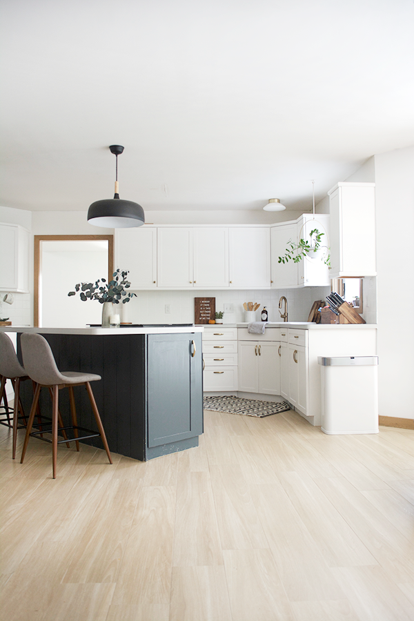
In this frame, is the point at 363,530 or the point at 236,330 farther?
the point at 236,330

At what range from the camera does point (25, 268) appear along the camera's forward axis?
6.18 metres

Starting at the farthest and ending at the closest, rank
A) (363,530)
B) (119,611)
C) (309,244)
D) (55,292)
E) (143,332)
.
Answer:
(55,292) > (309,244) > (143,332) > (363,530) > (119,611)

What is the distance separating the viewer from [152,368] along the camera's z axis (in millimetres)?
3133

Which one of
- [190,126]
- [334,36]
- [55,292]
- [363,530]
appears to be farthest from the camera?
[55,292]

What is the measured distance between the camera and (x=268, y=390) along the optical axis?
213 inches

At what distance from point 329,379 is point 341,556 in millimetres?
2174

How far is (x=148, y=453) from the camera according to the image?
3129 mm

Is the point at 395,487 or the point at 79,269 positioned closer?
the point at 395,487

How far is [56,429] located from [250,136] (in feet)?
9.54

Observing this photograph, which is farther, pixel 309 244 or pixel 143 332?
pixel 309 244

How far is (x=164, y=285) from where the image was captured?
19.7 ft

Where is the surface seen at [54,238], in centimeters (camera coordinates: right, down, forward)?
(-223, -105, 636)

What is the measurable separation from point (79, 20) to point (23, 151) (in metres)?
2.13

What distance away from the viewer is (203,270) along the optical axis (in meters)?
6.02

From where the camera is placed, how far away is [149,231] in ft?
19.7

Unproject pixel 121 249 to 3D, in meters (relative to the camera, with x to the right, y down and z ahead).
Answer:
(-1.18, -0.84, 5.99)

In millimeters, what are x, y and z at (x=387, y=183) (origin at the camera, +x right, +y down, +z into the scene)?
(1757, -1239, 4238)

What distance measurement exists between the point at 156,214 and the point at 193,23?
13.4ft

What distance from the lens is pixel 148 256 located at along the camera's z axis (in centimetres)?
600

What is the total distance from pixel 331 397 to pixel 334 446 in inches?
20.0

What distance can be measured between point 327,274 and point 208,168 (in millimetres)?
1980

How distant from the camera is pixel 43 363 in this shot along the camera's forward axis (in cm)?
286
